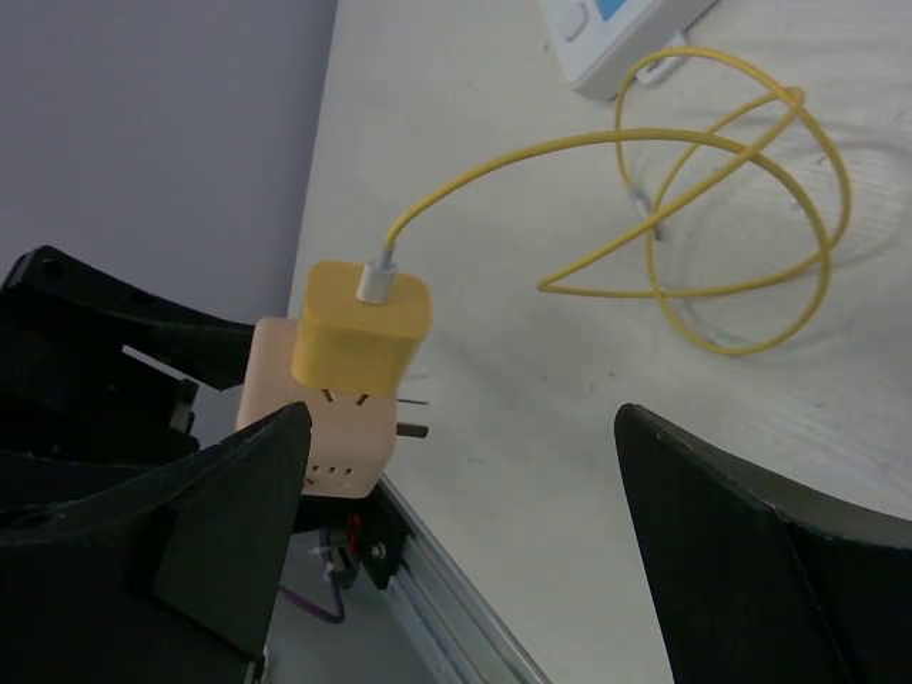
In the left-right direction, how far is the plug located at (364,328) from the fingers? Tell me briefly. Roughly 3.2 centimetres to the left.
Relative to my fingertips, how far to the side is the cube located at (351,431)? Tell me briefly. It comes to 4.1 centimetres to the left.
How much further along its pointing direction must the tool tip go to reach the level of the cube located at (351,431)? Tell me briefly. The cube located at (351,431): 2.7 centimetres.
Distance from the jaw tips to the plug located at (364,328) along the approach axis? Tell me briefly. About 4.0 centimetres along the axis.
